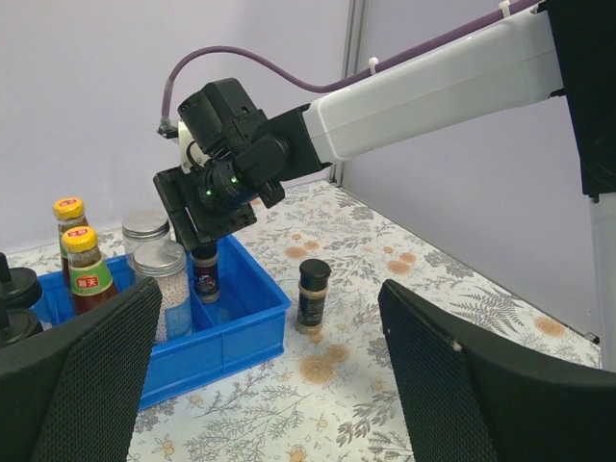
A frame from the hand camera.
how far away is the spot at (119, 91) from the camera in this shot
Roughly 70 centimetres
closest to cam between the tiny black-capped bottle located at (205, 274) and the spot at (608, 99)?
The spot at (608, 99)
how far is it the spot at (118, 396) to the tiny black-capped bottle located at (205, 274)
Roughly 49 centimetres
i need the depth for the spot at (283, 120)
Roughly 36 centimetres
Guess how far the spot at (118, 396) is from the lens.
Roughly 11 centimetres
